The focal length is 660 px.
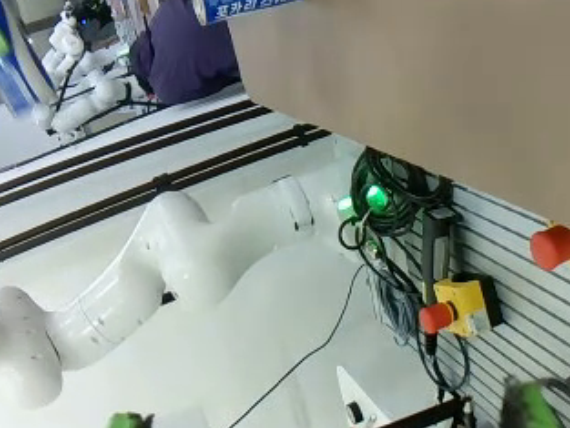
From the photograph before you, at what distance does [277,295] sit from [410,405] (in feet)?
2.377

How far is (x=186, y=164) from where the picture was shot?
5.823 ft

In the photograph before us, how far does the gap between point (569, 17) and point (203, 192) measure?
1453mm

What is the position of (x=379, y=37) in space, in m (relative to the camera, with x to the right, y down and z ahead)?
(0.095, -0.182, 0.653)

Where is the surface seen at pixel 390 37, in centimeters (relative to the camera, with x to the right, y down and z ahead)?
(10.3, -17.6, 63.1)

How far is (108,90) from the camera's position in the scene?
10.013 ft

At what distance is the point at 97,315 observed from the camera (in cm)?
98.9

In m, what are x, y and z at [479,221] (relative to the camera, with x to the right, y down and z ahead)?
(0.261, 0.009, 0.854)

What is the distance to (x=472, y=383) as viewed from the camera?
1.021 metres

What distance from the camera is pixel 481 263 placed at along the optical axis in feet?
2.885

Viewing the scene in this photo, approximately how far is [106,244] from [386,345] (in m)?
0.793

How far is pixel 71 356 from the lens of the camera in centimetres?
98.5

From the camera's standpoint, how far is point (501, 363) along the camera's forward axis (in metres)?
0.911

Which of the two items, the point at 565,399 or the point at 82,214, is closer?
the point at 565,399

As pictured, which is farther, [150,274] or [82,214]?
[82,214]

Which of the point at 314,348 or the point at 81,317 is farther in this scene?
the point at 314,348

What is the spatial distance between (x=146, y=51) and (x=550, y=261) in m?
2.019

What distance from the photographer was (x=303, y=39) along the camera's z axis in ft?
2.804

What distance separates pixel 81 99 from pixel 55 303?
5.276 ft

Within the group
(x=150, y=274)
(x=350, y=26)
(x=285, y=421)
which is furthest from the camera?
(x=285, y=421)

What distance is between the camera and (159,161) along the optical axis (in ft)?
5.799

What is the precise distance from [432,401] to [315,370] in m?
0.703

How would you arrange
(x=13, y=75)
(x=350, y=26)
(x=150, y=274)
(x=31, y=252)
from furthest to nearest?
(x=31, y=252)
(x=150, y=274)
(x=350, y=26)
(x=13, y=75)
